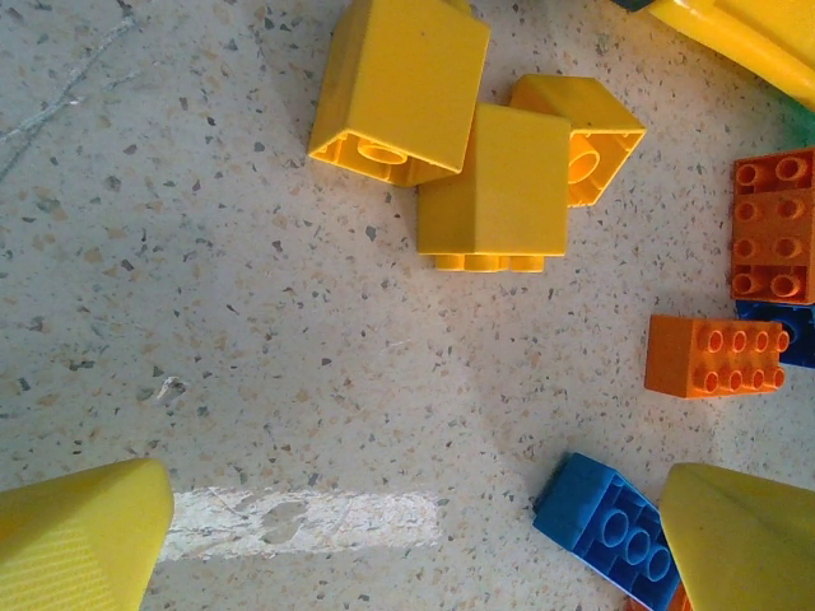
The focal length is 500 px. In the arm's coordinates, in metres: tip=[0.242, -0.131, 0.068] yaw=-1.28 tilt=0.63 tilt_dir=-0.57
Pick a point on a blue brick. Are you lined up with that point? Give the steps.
Blue brick: at (592, 512)
Where the gripper would land if lowered straight down: (318, 410)
Gap right in the picture: about 0.087 m
Gap up in the picture: about -0.042 m
Picture right, in the arm's axes = (cos(yaw), sin(yaw)) = (cos(-1.28), sin(-1.28)) = (0.287, -0.958)
Picture up, in the arm's axes = (-sin(yaw), cos(yaw)) = (0.958, 0.287)
Move = gap right * picture right + gap up * picture up = 0.087 * (0.287, -0.958) + (-0.042) * (0.958, 0.287) = (-0.015, -0.095) m
Target = tip + move = (0.242, -0.131) + (-0.015, -0.095) = (0.227, -0.226) m
Length of the move = sqrt((-0.015)^2 + (-0.095)^2) = 0.096 m
Lined up (within 0.02 m)? 0.096 >= 0.02, so no
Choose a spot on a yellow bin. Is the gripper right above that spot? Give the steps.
Yellow bin: at (765, 35)
Where the gripper would land if lowered straight down: (318, 410)
Gap right in the picture: about 0.144 m
Gap up in the picture: about 0.119 m
Picture right, in the arm's axes = (cos(yaw), sin(yaw)) = (cos(-1.28), sin(-1.28)) = (0.287, -0.958)
Picture up, in the arm's axes = (-sin(yaw), cos(yaw)) = (0.958, 0.287)
Move = gap right * picture right + gap up * picture up = 0.144 * (0.287, -0.958) + 0.119 * (0.958, 0.287) = (0.155, -0.104) m
Target = tip + move = (0.242, -0.131) + (0.155, -0.104) = (0.397, -0.235) m
Length of the move = sqrt(0.155^2 + (-0.104)^2) = 0.187 m
Lined up (within 0.02 m)? 0.187 >= 0.02, so no
